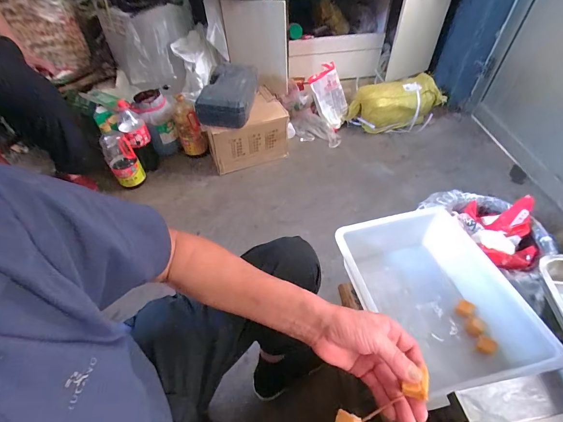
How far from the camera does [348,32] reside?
1411mm

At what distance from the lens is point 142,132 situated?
3.751 ft

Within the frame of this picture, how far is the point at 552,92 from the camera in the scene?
3.948 feet

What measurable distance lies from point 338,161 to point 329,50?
538 mm

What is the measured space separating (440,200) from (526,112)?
2.977 feet

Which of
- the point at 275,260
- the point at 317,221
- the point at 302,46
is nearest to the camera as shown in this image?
the point at 275,260

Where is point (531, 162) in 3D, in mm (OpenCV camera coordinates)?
(1051, -203, 1235)

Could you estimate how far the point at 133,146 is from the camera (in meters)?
1.189

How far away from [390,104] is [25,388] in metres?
1.459

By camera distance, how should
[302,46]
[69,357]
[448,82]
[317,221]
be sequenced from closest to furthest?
[69,357] → [317,221] → [302,46] → [448,82]

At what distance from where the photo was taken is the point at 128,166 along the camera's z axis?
114.8cm

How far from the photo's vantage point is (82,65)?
1341 mm

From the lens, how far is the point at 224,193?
4.142 ft

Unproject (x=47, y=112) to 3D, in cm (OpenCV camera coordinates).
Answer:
(-87.7, -37.1, 109.9)

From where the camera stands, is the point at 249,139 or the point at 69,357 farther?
the point at 249,139

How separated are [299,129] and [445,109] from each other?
81.7cm

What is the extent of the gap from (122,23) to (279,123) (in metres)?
0.796

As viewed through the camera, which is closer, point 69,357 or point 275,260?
point 69,357

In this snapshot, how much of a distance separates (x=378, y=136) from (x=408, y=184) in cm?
28.0

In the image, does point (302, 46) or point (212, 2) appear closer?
point (212, 2)

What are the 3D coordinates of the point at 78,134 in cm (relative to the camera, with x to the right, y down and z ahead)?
(-80.3, -30.3, 115.7)

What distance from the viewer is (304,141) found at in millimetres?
1420

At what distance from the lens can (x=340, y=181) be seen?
1.291 metres
